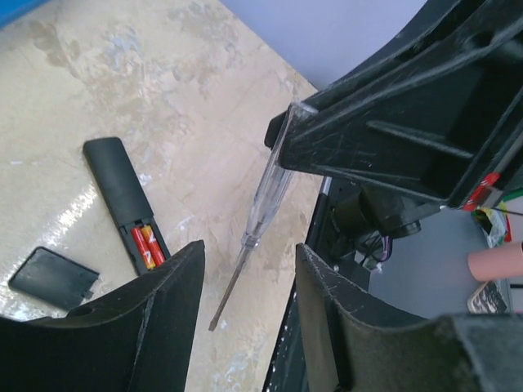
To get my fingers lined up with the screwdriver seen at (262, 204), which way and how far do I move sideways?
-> right: 0.6 centimetres
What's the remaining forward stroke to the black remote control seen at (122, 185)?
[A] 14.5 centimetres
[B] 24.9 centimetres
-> A
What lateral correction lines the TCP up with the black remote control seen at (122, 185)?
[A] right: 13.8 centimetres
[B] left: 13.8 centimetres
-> B
